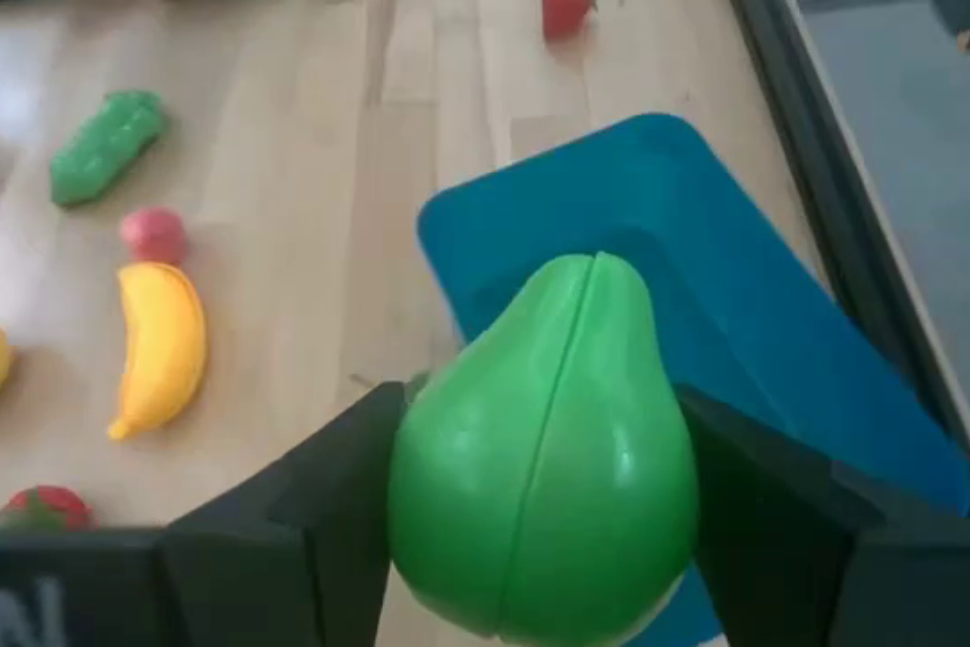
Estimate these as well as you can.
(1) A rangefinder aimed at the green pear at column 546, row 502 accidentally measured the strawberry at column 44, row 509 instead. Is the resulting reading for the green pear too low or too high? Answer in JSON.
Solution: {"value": "too high"}
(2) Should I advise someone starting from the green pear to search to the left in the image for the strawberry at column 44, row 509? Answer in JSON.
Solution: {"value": "yes"}
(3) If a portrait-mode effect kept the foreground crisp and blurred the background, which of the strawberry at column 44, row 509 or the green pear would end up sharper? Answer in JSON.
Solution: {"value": "the green pear"}
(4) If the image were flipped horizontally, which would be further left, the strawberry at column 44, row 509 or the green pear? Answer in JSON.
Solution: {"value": "the green pear"}
